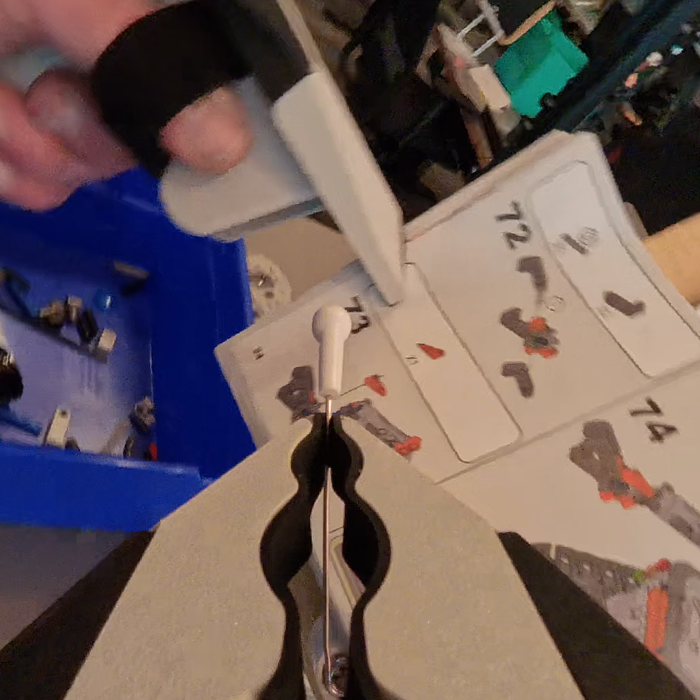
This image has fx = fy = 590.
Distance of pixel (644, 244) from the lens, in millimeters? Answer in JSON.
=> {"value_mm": 194}
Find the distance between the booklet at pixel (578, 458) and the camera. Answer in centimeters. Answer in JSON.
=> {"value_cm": 15.6}
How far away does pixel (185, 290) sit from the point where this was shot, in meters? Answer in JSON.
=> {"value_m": 0.367}
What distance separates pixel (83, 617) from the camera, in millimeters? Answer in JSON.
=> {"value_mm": 72}
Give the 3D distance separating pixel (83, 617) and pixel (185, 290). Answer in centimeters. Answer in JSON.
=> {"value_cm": 30.9}
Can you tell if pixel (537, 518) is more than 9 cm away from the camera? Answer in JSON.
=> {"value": true}
